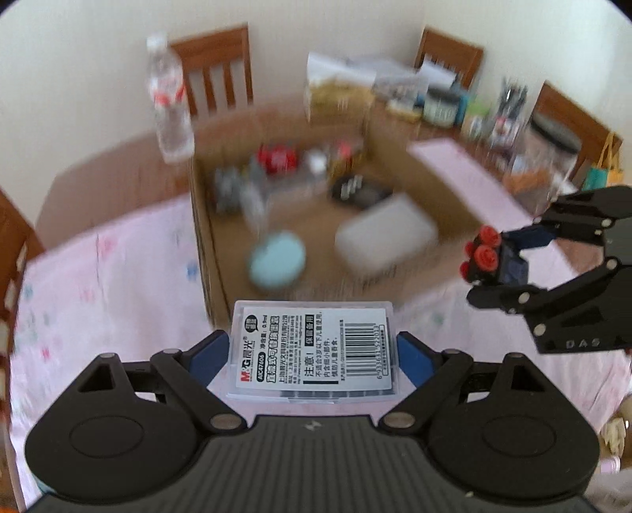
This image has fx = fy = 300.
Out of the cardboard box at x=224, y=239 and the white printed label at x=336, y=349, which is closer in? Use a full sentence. Measured from the camera, the closer of the cardboard box at x=224, y=239 and the white printed label at x=336, y=349 is the white printed label.
